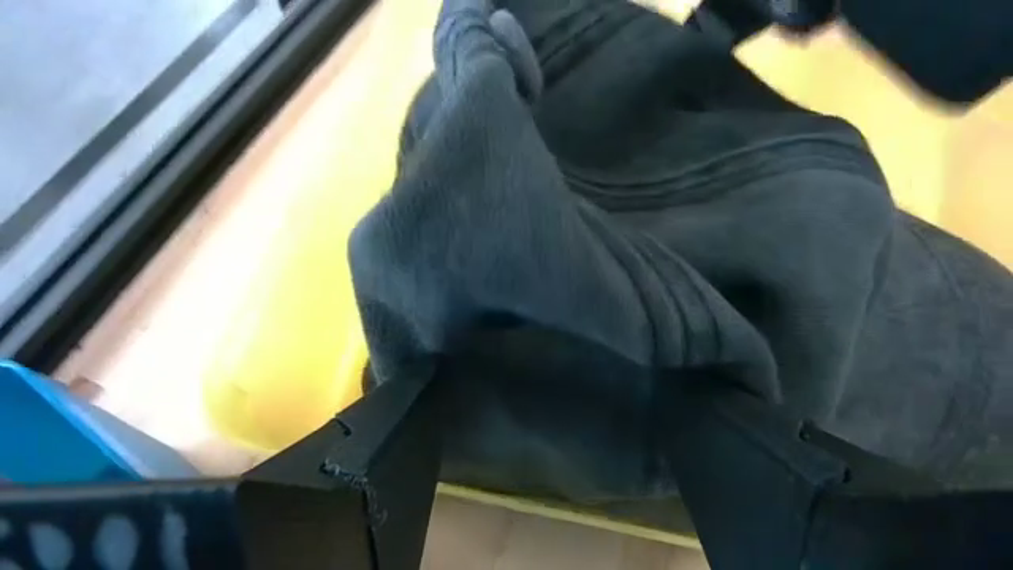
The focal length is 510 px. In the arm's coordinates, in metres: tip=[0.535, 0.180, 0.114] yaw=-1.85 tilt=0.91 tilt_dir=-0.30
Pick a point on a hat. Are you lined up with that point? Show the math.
Hat: at (523, 238)
Going straight down, the gripper lands at: (558, 379)
Gap right in the picture: about -0.009 m
Gap up in the picture: about 0.010 m
Picture right, in the arm's axes = (cos(yaw), sin(yaw)) = (cos(-1.85), sin(-1.85)) = (-0.276, -0.961)
Picture up, in the arm's axes = (-sin(yaw), cos(yaw)) = (0.961, -0.276)
Move = gap right * picture right + gap up * picture up = -0.009 * (-0.276, -0.961) + 0.010 * (0.961, -0.276) = (0.012, 0.006) m
Goal = tip + move = (0.535, 0.180) + (0.012, 0.006) = (0.547, 0.186) m
Distance to move = sqrt(0.012^2 + 0.006^2) = 0.013 m
Lined up (within 0.02 m)? 0.013 < 0.02, so yes
